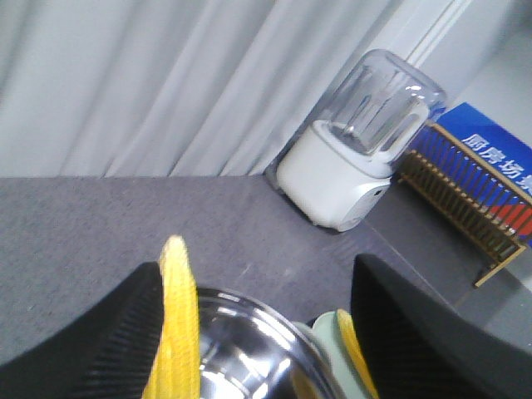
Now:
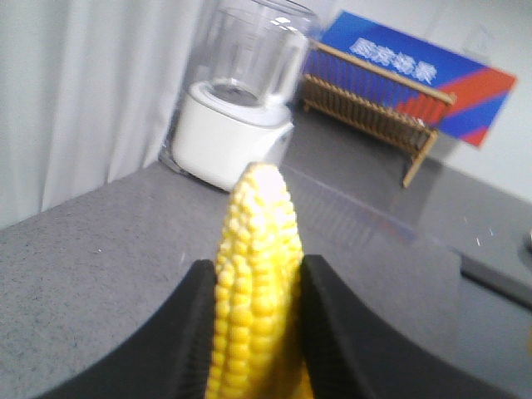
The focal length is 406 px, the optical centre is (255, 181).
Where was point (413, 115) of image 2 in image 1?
[506, 221]
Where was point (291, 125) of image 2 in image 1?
[388, 183]
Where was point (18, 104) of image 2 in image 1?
[191, 87]
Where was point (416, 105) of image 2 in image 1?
[513, 213]
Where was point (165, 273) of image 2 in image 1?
[246, 260]
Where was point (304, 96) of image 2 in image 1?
[402, 169]
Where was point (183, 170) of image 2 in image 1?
[280, 189]
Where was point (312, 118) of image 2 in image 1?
[403, 191]
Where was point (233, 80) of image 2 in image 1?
[350, 127]
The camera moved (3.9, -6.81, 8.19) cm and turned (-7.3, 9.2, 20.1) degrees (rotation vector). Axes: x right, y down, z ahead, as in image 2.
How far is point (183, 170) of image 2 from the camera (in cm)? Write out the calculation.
Match in image 1: (280, 189)
Lens distortion: small
Corrected for the turn = (280, 189) rotated by (7.3, -9.2, -20.1) degrees = (208, 140)
Parallax in y = 140 - 170 = -30 px
Pixels from centre = 140 - 181 = -41 px
Depth = (focal length * move down - pixels from centre * move ahead) / parallax = (406 * (-6.81) - (-41) * 8.19) / (-30) = (-2764.86 - (-335.79)) / (-30) = -2429.07 / (-30) = 81.0 cm
